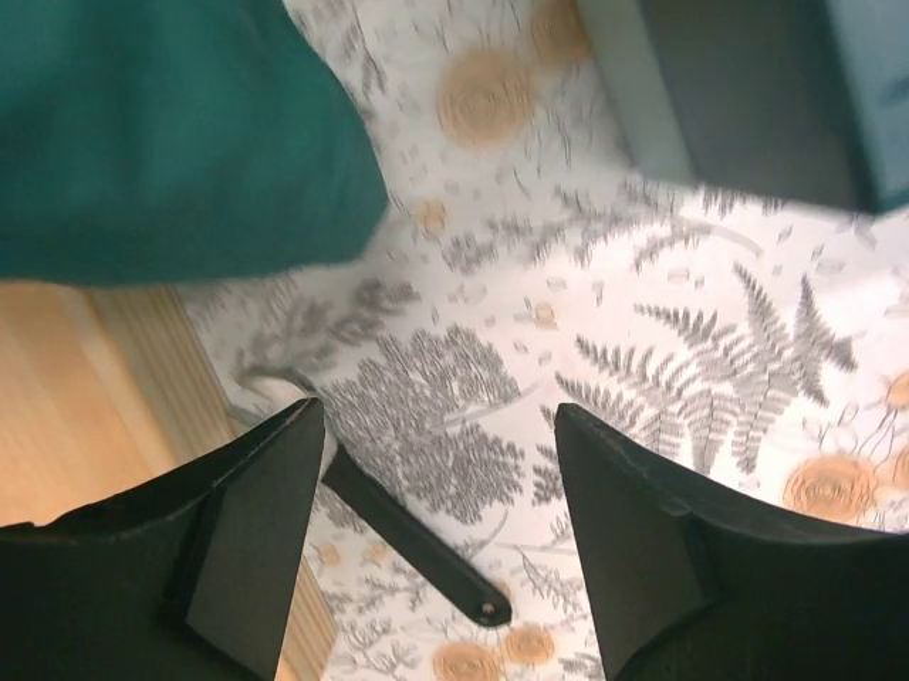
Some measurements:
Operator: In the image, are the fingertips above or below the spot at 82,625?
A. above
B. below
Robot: A. above
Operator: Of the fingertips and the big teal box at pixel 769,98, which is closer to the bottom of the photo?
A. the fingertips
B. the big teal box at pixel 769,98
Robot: A. the fingertips
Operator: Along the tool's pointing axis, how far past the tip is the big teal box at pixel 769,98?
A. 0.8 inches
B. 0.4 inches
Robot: B. 0.4 inches
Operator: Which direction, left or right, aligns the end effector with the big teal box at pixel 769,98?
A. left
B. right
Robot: B. right
